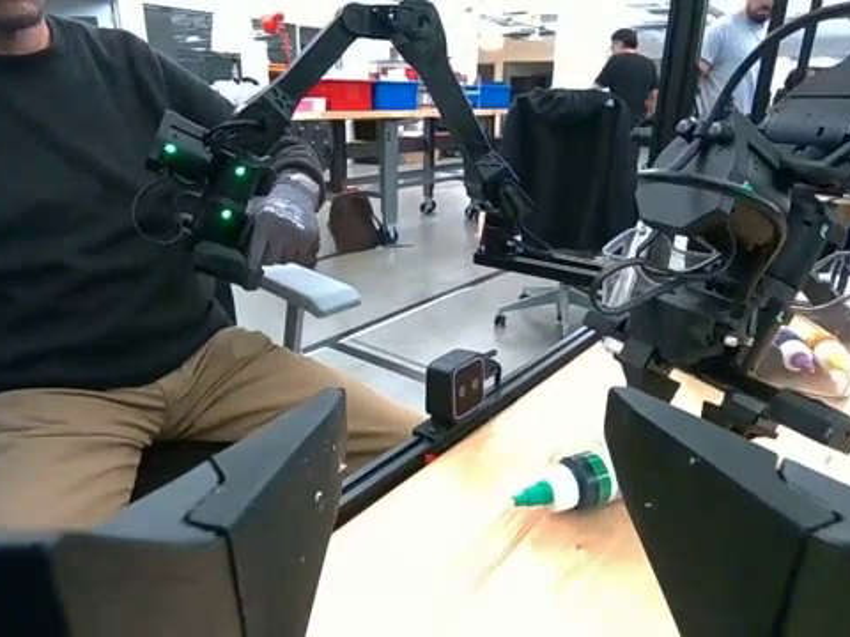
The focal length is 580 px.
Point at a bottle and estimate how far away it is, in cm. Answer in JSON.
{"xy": [576, 485], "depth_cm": 35.4}
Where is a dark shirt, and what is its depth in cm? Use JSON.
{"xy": [9, 138], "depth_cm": 59.8}
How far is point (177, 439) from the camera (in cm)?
75.6
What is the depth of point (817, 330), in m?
0.535
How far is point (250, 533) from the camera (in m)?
0.063
